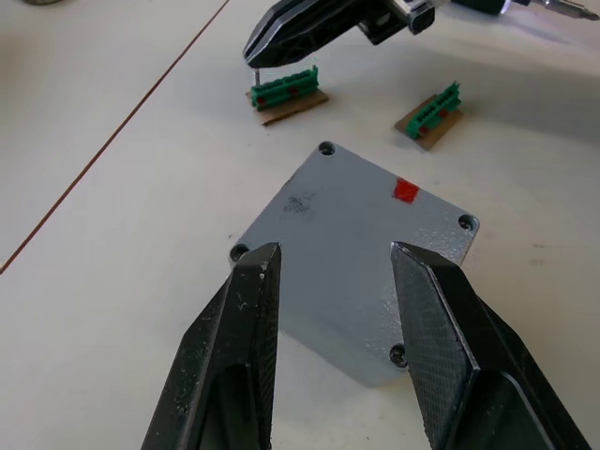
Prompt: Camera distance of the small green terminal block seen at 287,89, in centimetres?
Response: ~23 cm

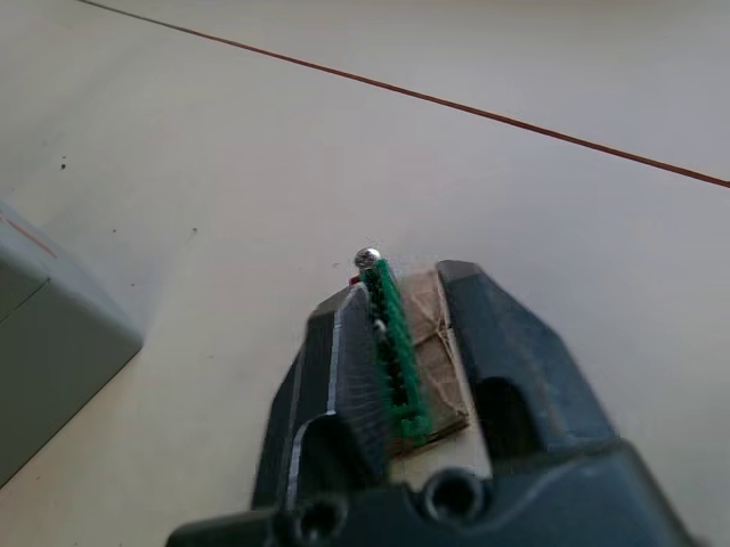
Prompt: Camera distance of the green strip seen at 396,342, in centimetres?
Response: ~10 cm

